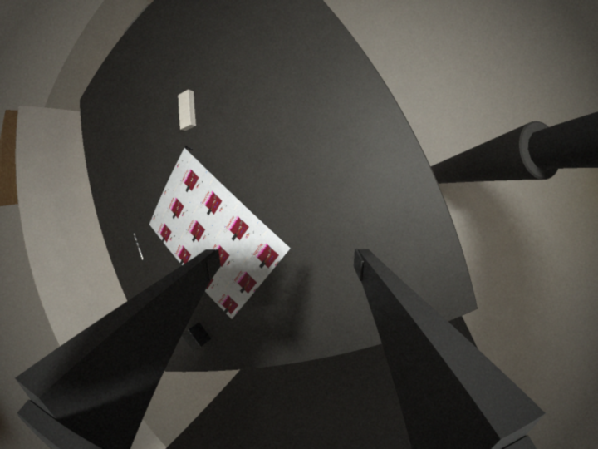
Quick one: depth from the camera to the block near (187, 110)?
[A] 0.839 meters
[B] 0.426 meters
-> B
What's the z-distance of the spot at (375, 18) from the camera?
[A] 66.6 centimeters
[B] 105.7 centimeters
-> B
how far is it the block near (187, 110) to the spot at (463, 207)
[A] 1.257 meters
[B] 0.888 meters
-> A
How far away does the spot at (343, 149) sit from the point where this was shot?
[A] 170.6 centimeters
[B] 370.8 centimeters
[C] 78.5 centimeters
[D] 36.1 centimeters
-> D
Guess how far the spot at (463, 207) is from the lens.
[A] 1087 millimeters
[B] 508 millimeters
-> A
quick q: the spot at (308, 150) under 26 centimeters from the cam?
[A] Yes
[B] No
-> B
